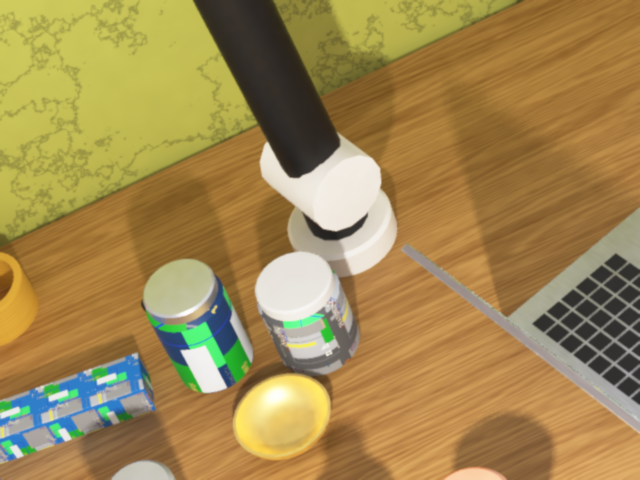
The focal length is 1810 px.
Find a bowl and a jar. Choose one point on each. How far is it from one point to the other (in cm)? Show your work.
Bowl: pixel (282, 416), depth ~ 174.1 cm
Jar: pixel (197, 325), depth ~ 170.9 cm
Difference in the image plane ~ 11.9 cm
Depth difference = 174.1 - 170.9 = 3.2 cm
Total distance = sqrt(difference in the image plane**2 + depth difference**2) = sqrt(11.9**2 + 3.2**2) = 12.3 cm
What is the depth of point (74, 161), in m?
1.978
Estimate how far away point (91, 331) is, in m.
1.887
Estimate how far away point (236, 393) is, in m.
1.780
